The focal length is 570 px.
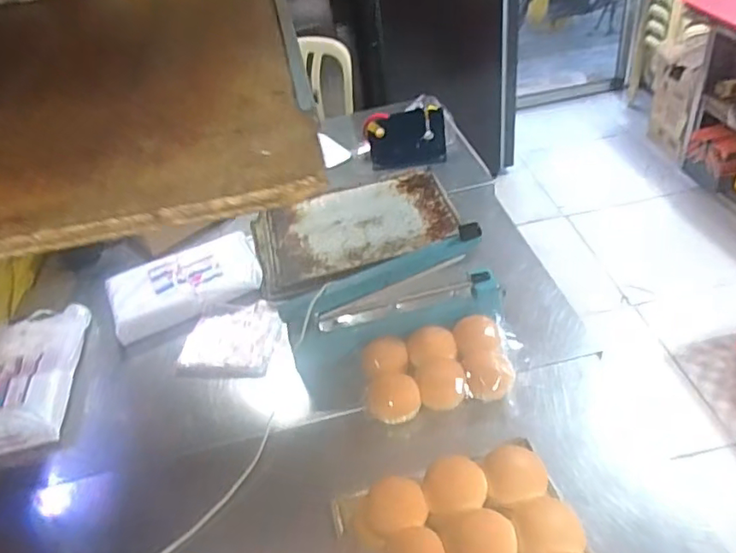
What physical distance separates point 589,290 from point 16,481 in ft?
6.18

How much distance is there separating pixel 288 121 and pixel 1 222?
0.13m

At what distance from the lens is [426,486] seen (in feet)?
2.67

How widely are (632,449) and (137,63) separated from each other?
5.850 ft

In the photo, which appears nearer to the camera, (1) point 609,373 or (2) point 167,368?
(2) point 167,368

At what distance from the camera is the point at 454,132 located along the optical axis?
1.74 metres

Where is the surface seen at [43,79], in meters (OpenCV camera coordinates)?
(-0.204, -0.123, 0.358)

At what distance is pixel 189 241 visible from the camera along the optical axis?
4.741 feet

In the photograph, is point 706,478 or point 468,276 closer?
point 468,276

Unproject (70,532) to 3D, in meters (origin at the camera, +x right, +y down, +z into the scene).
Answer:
(-0.508, 0.437, 0.974)

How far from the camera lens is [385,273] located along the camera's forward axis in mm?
1082

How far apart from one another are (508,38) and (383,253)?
164.4 cm

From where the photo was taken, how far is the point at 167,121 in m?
0.29

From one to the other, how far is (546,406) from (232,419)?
1.891 ft

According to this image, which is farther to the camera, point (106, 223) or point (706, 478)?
point (706, 478)

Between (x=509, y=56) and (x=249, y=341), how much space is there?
1.98 meters

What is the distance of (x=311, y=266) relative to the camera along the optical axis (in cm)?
129.8

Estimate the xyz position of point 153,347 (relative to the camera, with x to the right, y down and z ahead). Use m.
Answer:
(-0.455, 0.151, 1.209)

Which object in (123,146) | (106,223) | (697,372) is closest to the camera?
(106,223)

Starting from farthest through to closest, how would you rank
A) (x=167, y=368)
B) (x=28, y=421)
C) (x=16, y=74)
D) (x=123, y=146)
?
(x=167, y=368) → (x=28, y=421) → (x=16, y=74) → (x=123, y=146)

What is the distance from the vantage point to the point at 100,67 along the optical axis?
0.37m

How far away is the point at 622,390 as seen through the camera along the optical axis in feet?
6.16

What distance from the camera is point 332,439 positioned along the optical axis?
3.231 ft
